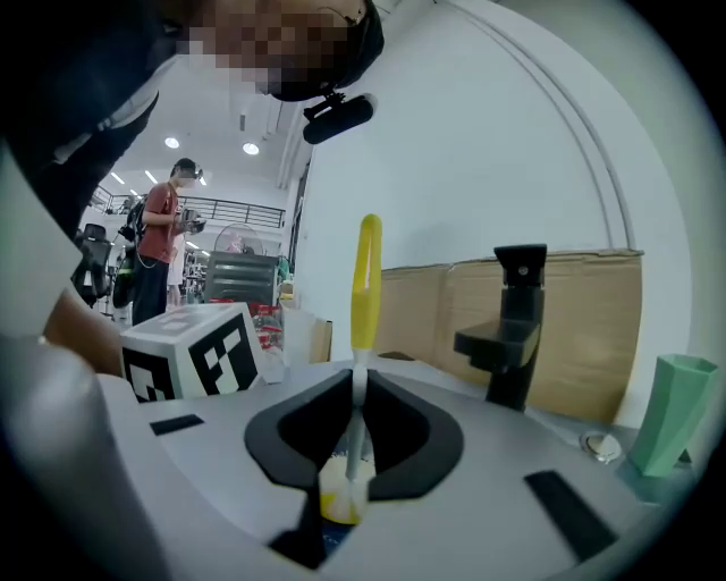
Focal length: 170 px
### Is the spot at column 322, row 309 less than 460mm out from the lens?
Nope.

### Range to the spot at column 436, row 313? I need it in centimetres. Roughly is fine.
Approximately 34cm.

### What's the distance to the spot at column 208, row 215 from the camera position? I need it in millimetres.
That's 3911mm.

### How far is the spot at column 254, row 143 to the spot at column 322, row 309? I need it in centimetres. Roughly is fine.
Around 602cm, point to point.

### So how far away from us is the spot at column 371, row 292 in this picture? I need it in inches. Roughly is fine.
The camera is 4in from the spot at column 371, row 292.

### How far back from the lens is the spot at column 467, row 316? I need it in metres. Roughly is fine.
Looks like 0.28m.

